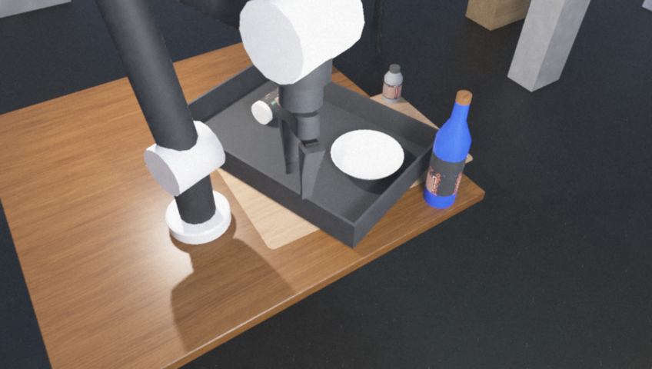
what depth is the bottle at (392, 84) at
Tell me briefly. The depth is 147 centimeters.
Which of these two is further from the camera: the spot at (380, 237), the bowl at (367, 154)? Tell me briefly. That would be the bowl at (367, 154).
I'm trying to figure out how much farther back the spot at (437, 115) is than the spot at (380, 169). Any idea? Tell me briefly. by 121 centimeters
